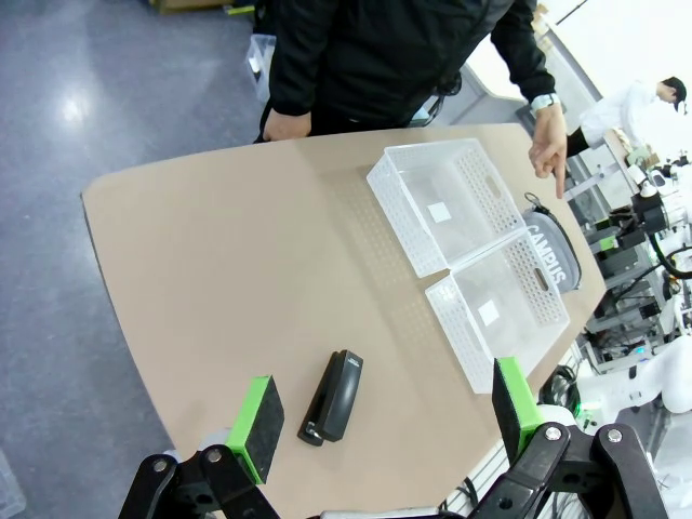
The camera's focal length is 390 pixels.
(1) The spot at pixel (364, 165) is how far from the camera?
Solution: 65.7 cm
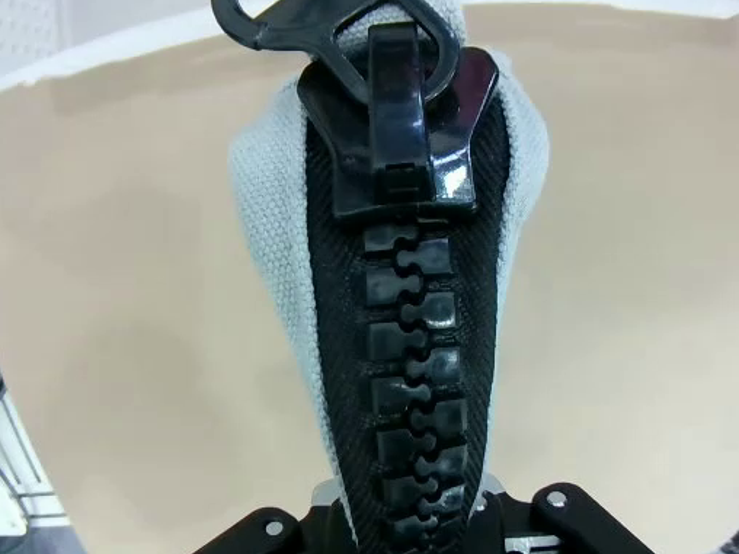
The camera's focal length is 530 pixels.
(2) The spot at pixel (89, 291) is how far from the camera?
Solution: 28.1 cm
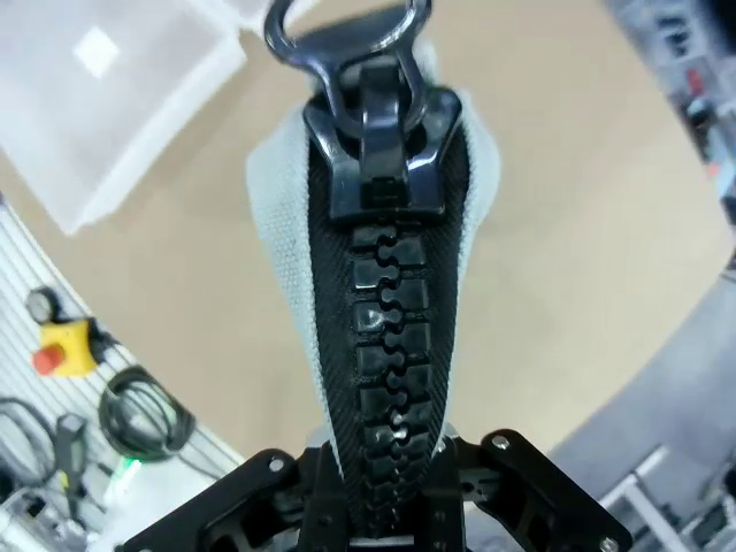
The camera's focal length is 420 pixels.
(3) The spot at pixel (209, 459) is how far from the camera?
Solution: 56.1 cm
